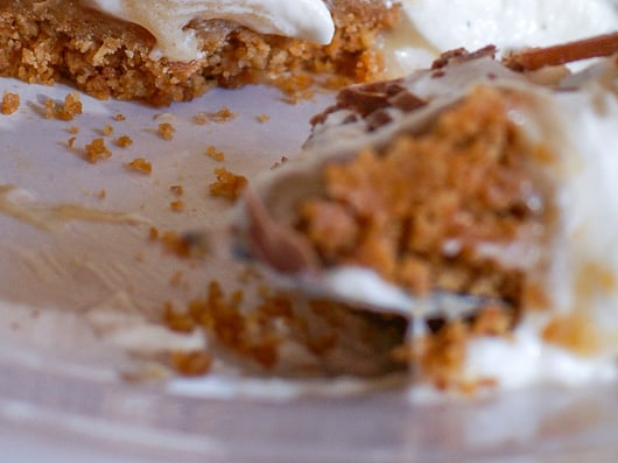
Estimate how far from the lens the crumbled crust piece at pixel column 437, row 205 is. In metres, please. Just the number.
0.236
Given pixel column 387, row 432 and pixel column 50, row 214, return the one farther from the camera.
pixel column 50, row 214
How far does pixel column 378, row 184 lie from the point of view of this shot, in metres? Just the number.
0.238
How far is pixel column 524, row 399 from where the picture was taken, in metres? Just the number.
0.234
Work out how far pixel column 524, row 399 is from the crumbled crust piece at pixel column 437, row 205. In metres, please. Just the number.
0.019
